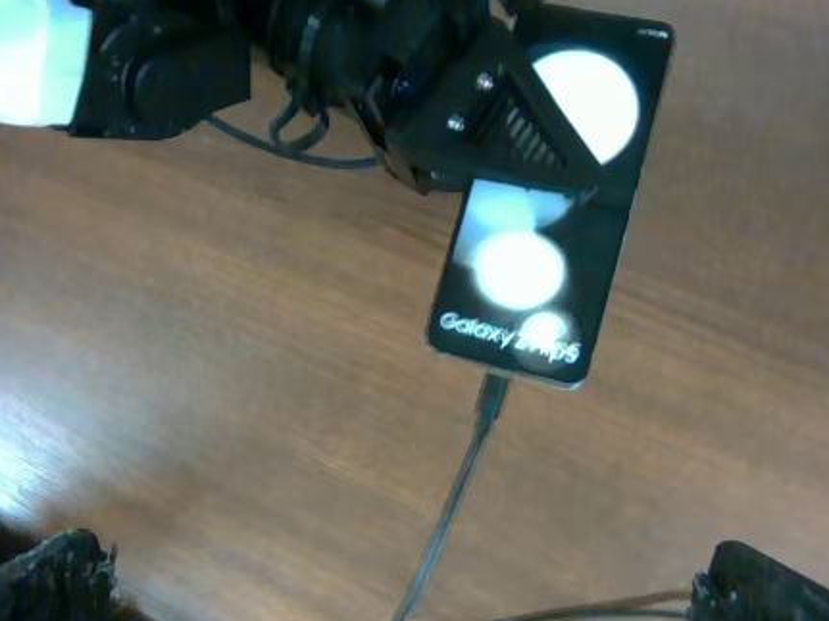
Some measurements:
Projected onto the approach axis, the distance from the fingertips to the phone @ 527,273 comes to 7.4 inches.
The lateral move that lines the hand up with the phone @ 527,273 is 2.0 inches to the right.
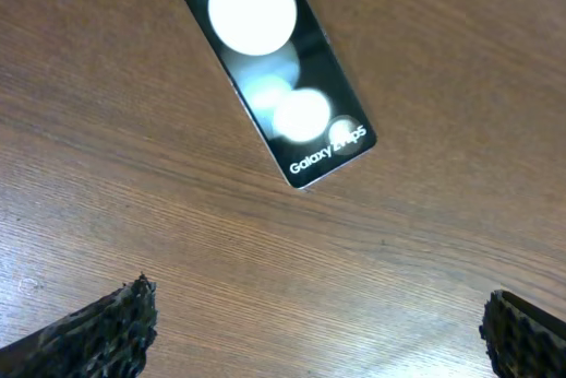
Projected onto the approach axis, the distance from the fingertips to the phone @ 256,19 comes to 7.5 inches.
The lateral move that lines the hand up with the phone @ 256,19 is 1.8 inches to the left.
